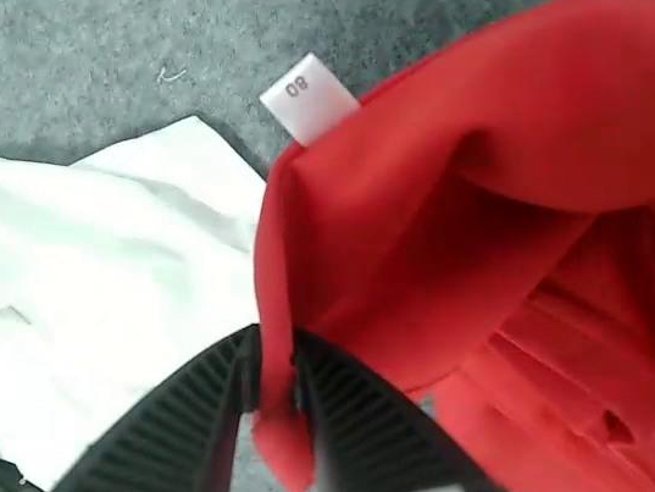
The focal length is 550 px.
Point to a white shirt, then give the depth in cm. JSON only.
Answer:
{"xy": [77, 255], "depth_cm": 18.2}

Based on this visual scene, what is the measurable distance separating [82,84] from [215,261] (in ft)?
0.265

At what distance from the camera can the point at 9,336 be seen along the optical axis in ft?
0.632

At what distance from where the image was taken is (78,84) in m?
0.193

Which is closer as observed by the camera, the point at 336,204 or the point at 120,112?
the point at 336,204

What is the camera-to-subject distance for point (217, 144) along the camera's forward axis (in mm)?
180

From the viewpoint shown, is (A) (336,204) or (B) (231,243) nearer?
(A) (336,204)

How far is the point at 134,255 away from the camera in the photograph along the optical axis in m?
0.181

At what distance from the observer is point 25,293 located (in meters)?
0.186

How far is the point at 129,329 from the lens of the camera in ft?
0.606

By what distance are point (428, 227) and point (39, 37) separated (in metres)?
0.153

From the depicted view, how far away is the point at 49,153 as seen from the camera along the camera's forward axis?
0.200 meters

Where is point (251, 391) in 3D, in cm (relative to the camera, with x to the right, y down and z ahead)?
(-1.6, 3.1, 11.8)

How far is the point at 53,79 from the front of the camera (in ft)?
0.640

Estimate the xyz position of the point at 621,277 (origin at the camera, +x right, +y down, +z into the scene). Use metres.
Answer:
(0.080, 0.009, 0.155)

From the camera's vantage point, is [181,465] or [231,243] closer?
[181,465]

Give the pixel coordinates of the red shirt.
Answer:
(503, 195)

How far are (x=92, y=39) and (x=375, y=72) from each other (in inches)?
3.93

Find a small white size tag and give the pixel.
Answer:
(310, 99)

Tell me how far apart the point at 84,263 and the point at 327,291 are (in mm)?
86
